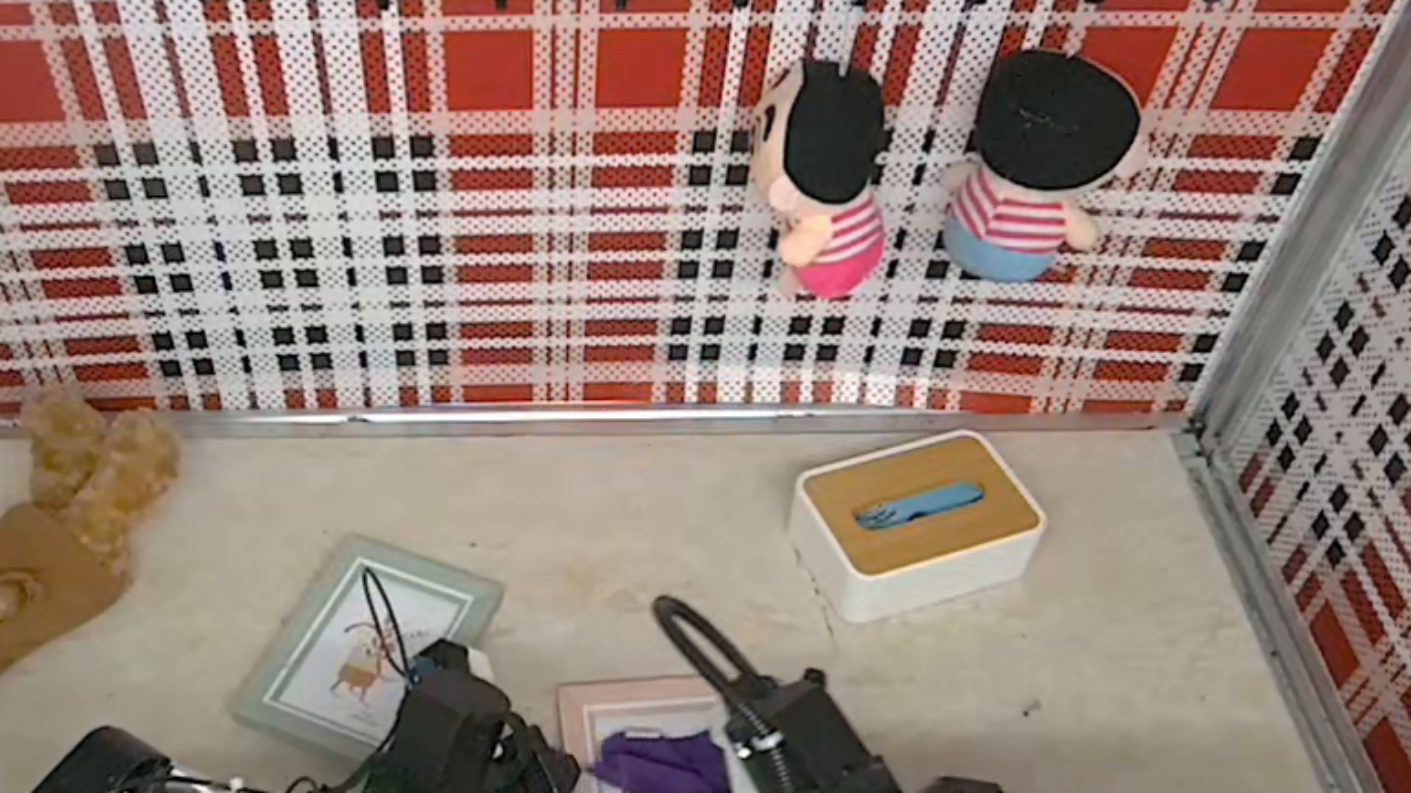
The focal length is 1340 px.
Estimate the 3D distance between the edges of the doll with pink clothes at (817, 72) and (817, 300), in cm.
16.7
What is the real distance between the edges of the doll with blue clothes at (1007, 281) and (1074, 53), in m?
0.17
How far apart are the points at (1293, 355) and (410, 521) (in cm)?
78.1
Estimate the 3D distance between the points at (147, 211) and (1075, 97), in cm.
72.5
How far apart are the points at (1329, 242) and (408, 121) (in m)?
0.74
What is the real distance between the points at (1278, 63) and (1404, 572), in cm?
39.7
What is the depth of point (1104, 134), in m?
0.95
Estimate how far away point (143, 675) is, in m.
1.08
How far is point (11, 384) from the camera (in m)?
1.25
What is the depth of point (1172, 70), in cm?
101.2
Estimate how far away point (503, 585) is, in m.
1.11
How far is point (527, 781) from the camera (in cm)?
88.7
